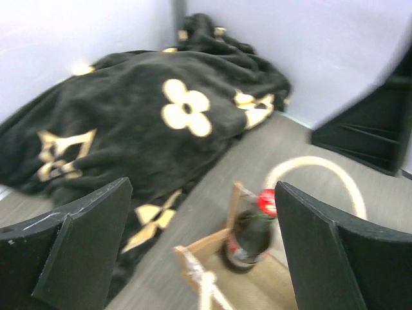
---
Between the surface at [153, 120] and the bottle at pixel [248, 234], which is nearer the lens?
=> the bottle at pixel [248, 234]
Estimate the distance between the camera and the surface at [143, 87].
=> 44.7 cm
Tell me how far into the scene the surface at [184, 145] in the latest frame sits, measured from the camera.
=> 43.4 cm
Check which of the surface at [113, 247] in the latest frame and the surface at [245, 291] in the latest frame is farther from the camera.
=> the surface at [245, 291] in the latest frame
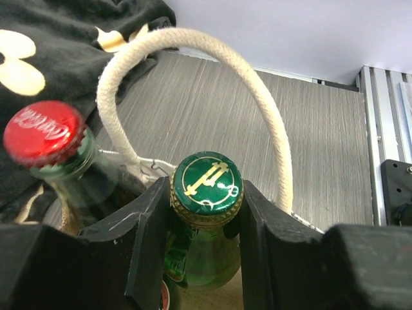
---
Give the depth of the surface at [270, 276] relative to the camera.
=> 5.8 cm
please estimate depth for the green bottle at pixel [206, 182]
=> 10.4 cm
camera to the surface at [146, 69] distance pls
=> 43.9 cm
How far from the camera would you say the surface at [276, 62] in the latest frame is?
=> 51.9 cm
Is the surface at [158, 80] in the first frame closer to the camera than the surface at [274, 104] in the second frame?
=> no
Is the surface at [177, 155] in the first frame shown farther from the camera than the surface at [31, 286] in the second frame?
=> yes
